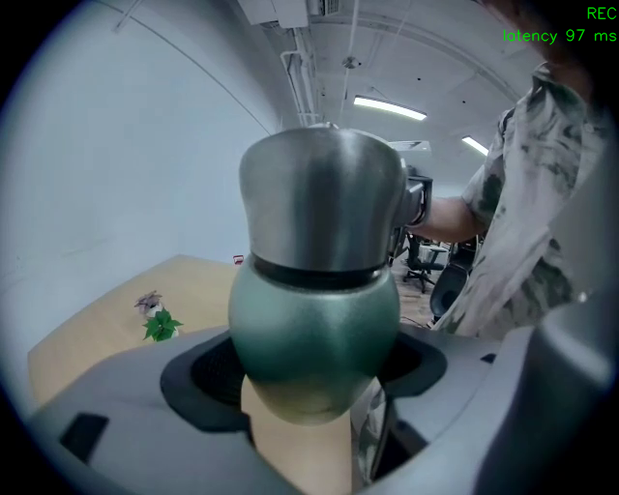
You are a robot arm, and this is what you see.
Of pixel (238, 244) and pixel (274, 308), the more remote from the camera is pixel (238, 244).
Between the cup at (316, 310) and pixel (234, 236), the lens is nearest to the cup at (316, 310).
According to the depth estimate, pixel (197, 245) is 105.3 centimeters from the camera.
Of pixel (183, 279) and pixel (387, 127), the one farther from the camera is pixel (387, 127).
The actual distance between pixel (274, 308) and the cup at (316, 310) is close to 2.2 centimeters.
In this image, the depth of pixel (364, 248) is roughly 7.6 centimeters.
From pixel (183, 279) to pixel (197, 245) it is 60.0 centimeters.
